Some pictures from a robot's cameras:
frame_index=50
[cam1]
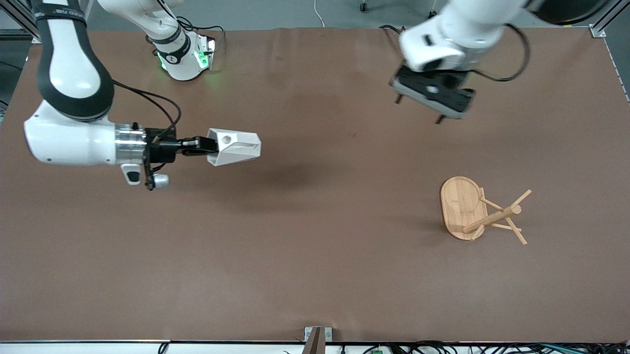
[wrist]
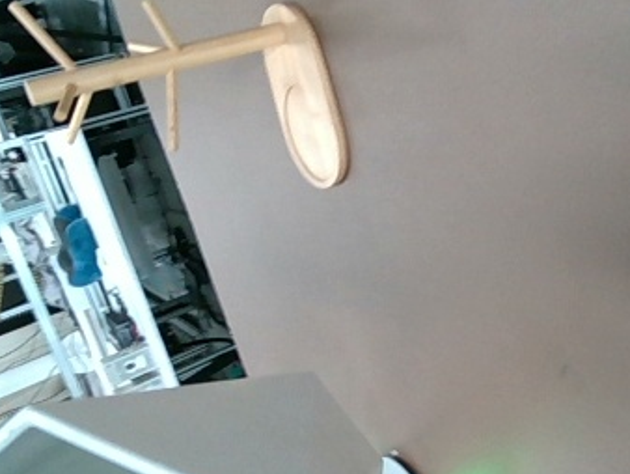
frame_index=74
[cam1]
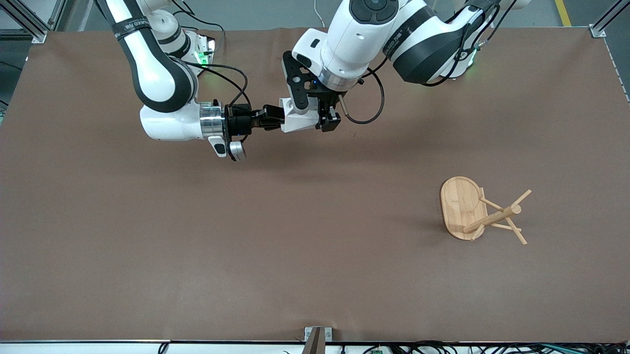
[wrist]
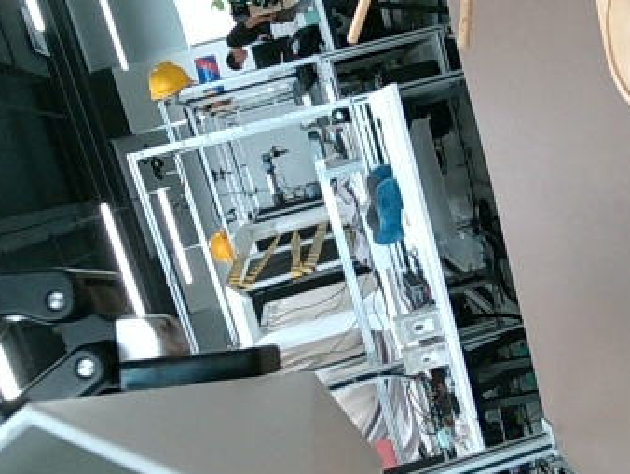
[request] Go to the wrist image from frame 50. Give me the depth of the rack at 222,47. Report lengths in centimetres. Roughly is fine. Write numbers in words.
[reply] Eighty-five centimetres
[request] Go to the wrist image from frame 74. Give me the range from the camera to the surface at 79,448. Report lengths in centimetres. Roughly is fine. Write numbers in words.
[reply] Sixteen centimetres
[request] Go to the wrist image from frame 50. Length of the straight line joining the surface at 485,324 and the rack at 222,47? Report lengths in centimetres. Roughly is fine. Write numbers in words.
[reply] Forty-three centimetres
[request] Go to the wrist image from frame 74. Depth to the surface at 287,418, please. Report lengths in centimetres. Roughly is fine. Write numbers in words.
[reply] Sixteen centimetres
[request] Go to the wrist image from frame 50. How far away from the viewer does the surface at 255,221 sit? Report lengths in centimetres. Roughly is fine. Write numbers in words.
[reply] One hundred twenty-six centimetres
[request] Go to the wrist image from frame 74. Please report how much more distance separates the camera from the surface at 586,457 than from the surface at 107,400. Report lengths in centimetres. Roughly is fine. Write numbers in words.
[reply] One hundred twelve centimetres
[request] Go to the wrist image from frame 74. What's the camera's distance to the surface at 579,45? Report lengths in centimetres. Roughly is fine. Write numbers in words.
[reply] Eighty-four centimetres
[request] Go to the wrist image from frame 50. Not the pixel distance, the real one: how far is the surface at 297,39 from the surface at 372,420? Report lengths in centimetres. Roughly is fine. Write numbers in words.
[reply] Fifty-nine centimetres
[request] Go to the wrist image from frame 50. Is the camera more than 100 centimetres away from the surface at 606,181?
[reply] No
